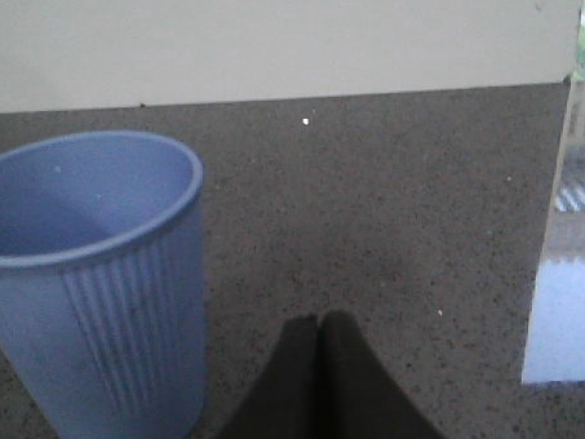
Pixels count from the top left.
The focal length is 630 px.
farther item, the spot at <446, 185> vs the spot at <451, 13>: The spot at <451, 13>.
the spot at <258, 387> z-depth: 8.8 centimetres.
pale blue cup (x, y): <80, 283>
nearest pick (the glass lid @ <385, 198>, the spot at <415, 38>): Can't see any glass lid.
